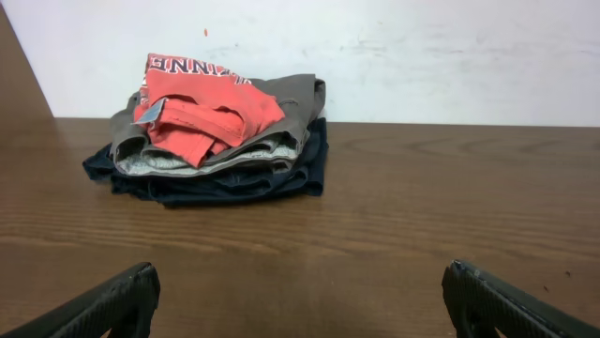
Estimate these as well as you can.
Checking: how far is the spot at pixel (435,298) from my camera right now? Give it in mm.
276 millimeters or so.
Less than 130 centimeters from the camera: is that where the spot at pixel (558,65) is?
yes
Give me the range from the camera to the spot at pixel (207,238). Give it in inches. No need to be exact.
Looks like 13 inches.
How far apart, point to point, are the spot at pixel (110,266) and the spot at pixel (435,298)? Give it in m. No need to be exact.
The distance is about 0.32 meters.
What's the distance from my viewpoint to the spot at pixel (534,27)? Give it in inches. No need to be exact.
Estimated at 20 inches.
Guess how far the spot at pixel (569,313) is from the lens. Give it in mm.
Maybe 264 millimeters.
